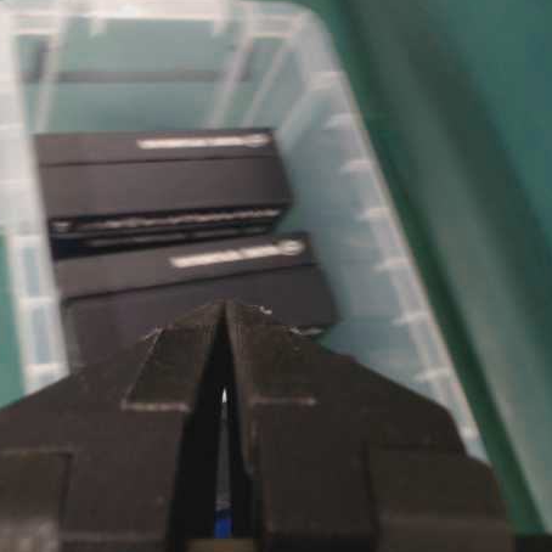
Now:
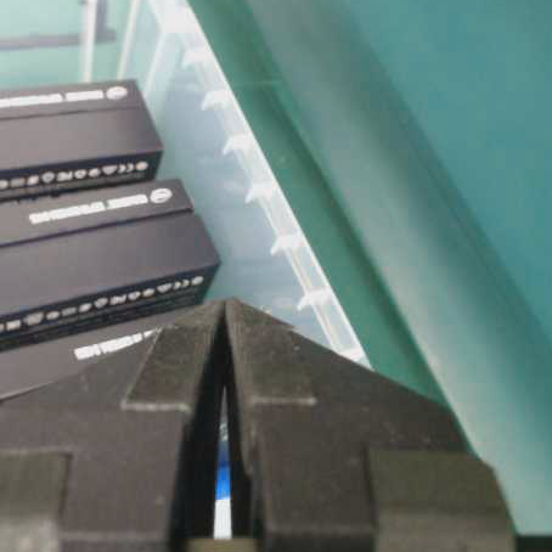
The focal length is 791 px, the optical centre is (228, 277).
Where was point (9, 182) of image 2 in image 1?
[154, 222]
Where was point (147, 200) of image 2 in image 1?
[280, 251]
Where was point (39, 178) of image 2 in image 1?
[181, 219]
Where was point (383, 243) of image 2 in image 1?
[471, 290]
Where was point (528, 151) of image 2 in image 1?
out of view
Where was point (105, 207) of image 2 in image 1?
[240, 256]
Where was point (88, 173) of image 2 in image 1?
[224, 217]
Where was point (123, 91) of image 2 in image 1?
[261, 139]
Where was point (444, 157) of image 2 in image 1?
[543, 219]
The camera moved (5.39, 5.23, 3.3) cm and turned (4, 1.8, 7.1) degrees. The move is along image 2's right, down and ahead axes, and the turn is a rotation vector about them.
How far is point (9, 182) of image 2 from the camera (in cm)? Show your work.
Same point in image 1: (154, 222)
Lens distortion: small
With the camera's turn undone = (154, 222) rotated by (-4, -1.8, -7.1) degrees = (126, 288)
Shift in x = 126 - 9 = 117 px
Pixels from centre = 126 - 228 = -102 px
Depth = (focal length * move right - pixels from centre * move ahead) / shift = (791 * 5.39 - (-102) * 3.3) / 117 = (4263.49 - (-336.6)) / 117 = 4600.09 / 117 = 39.3 cm
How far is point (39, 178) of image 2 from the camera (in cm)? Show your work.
Same point in image 1: (181, 219)
Lens distortion: small
With the camera's turn undone = (181, 219) rotated by (-4, -1.8, -7.1) degrees = (153, 282)
Shift in x = 153 - 39 = 114 px
Pixels from centre = 153 - 228 = -75 px
Depth = (focal length * move right - pixels from centre * move ahead) / shift = (791 * 5.39 - (-75) * 3.3) / 114 = (4263.49 - (-247.5)) / 114 = 4510.99 / 114 = 39.6 cm
